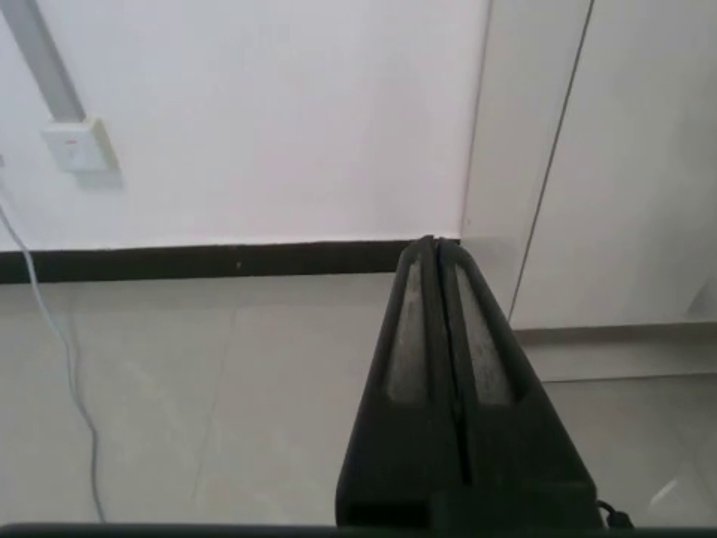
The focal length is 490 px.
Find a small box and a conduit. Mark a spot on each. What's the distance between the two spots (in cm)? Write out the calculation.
Small box: at (76, 145), depth: about 48.8 cm
Conduit: at (35, 54), depth: about 43.7 cm
Offset in the image plane: about 6.8 cm
Depth offset = 48.8 - 43.7 = 5.1 cm
Distance = sqrt(offset in the image plane^2 + depth offset^2) = sqrt(6.8^2 + 5.1^2) = 8.5 cm
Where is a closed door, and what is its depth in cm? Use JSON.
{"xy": [681, 135], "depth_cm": 33.6}
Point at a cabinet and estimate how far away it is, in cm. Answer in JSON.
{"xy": [519, 165], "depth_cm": 39.1}
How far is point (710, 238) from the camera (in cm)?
41.0
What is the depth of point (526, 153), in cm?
37.0
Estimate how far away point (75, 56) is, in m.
0.452
